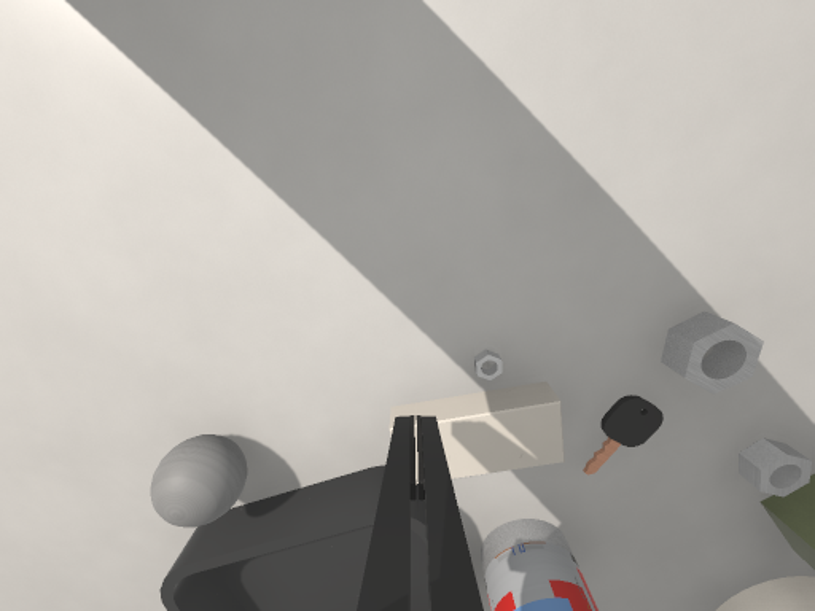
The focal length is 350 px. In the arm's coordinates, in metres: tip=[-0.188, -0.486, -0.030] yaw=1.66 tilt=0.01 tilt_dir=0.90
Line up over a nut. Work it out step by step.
Nut: at (492, 369)
Spot straight below the gripper: (413, 363)
Offset right in the picture ~ 0.041 m
Offset up in the picture ~ -0.004 m
Picture right, in the arm's axes = (cos(yaw), sin(yaw)) = (cos(1.66), sin(1.66)) = (-0.089, 0.996)
Picture up, in the arm's axes = (-sin(yaw), cos(yaw)) = (-0.996, -0.089)
Move = offset right * picture right + offset up * picture up = 0.041 * (-0.089, 0.996) + (-0.004) * (-0.996, -0.089) = (0.000, 0.041) m
New position = tip + move = (-0.188, -0.486) + (0.000, 0.041) = (-0.188, -0.445) m
Length of the move = sqrt(0.000**2 + 0.041**2) = 0.041 m
Lined up before the move (within 0.02 m)? 0.041 >= 0.02, so no
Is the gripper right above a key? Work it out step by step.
Key: at (626, 428)
Spot straight below the gripper: (413, 363)
Offset right in the picture ~ 0.116 m
Offset up in the picture ~ -0.040 m
Picture right, in the arm's axes = (cos(yaw), sin(yaw)) = (cos(1.66), sin(1.66)) = (-0.089, 0.996)
Picture up, in the arm's axes = (-sin(yaw), cos(yaw)) = (-0.996, -0.089)
Move = offset right * picture right + offset up * picture up = 0.116 * (-0.089, 0.996) + (-0.040) * (-0.996, -0.089) = (0.030, 0.119) m
New position = tip + move = (-0.188, -0.486) + (0.030, 0.119) = (-0.158, -0.367) m
Length of the move = sqrt(0.030**2 + 0.119**2) = 0.123 m
Lined up (within 0.02 m)? 0.123 >= 0.02, so no
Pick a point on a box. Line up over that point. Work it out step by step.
Box: at (494, 428)
Spot straight below the gripper: (413, 363)
Offset right in the picture ~ 0.040 m
Offset up in the picture ~ -0.027 m
Picture right, in the arm's axes = (cos(yaw), sin(yaw)) = (cos(1.66), sin(1.66)) = (-0.089, 0.996)
Picture up, in the arm's axes = (-sin(yaw), cos(yaw)) = (-0.996, -0.089)
Move = offset right * picture right + offset up * picture up = 0.040 * (-0.089, 0.996) + (-0.027) * (-0.996, -0.089) = (0.023, 0.042) m
New position = tip + move = (-0.188, -0.486) + (0.023, 0.042) = (-0.165, -0.444) m
Length of the move = sqrt(0.023**2 + 0.042**2) = 0.048 m
Lined up before the move (within 0.02 m)? 0.048 >= 0.02, so no
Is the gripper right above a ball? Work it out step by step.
Ball: at (198, 481)
Spot straight below the gripper: (413, 363)
Offset right in the picture ~ -0.101 m
Offset up in the picture ~ -0.040 m
Picture right, in the arm's axes = (cos(yaw), sin(yaw)) = (cos(1.66), sin(1.66)) = (-0.089, 0.996)
Picture up, in the arm's axes = (-sin(yaw), cos(yaw)) = (-0.996, -0.089)
Move = offset right * picture right + offset up * picture up = -0.101 * (-0.089, 0.996) + (-0.040) * (-0.996, -0.089) = (0.049, -0.097) m
New position = tip + move = (-0.188, -0.486) + (0.049, -0.097) = (-0.139, -0.583) m
Length of the move = sqrt(0.049**2 + (-0.097)**2) = 0.109 m
Lined up (within 0.02 m)? 0.109 >= 0.02, so no
